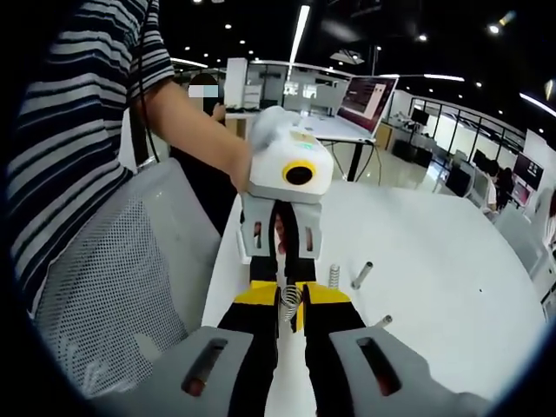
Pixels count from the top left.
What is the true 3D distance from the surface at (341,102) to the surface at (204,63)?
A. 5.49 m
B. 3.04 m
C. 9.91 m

A.

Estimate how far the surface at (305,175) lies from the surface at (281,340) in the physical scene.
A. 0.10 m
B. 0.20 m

B.

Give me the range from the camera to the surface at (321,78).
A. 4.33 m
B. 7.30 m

A.

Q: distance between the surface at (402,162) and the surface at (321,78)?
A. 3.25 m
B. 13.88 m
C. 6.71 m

A.

